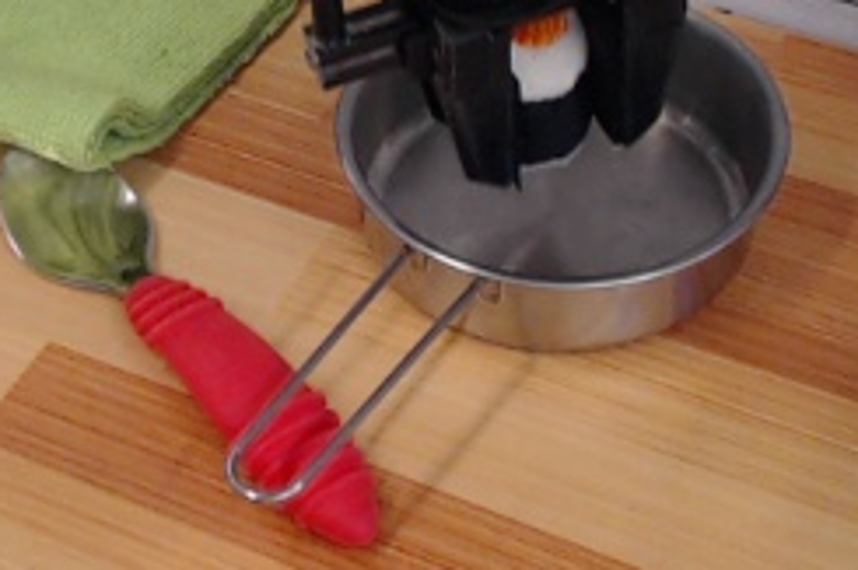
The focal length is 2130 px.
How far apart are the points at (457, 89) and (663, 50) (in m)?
0.047
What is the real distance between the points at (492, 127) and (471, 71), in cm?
1.9
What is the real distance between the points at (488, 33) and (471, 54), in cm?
0.6
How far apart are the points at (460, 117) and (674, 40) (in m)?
0.047
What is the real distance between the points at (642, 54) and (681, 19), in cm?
1.1
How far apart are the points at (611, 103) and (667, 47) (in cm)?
2.7
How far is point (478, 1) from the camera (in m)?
0.422
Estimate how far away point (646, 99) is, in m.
0.449
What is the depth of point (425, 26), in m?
0.419
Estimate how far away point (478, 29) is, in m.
0.415
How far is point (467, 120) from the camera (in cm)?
43.2
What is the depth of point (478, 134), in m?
0.437
